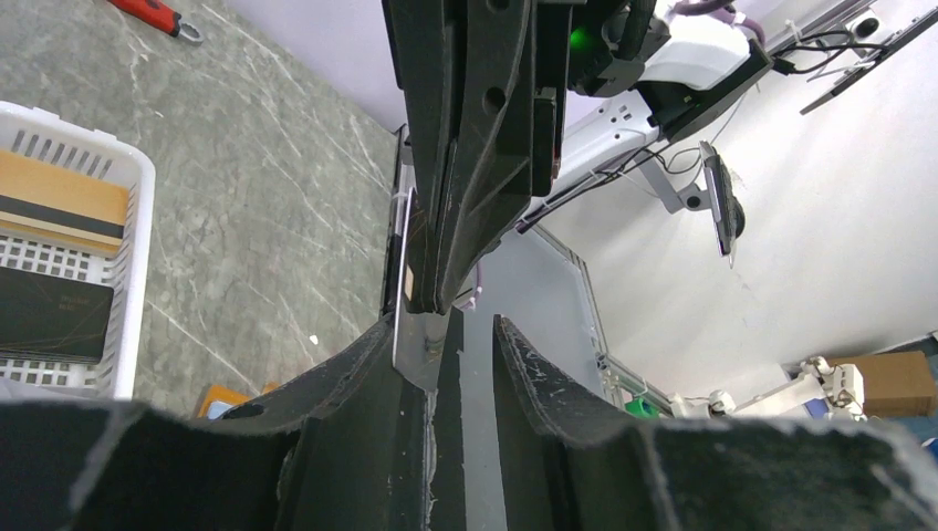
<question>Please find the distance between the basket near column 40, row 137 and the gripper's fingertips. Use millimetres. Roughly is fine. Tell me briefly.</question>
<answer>Looks like 370 mm.</answer>
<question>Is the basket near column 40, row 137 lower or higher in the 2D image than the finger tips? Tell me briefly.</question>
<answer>The basket near column 40, row 137 is higher in the 2D image.</answer>
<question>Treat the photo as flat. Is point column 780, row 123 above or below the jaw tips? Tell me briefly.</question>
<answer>In the photo, point column 780, row 123 is above the jaw tips.</answer>
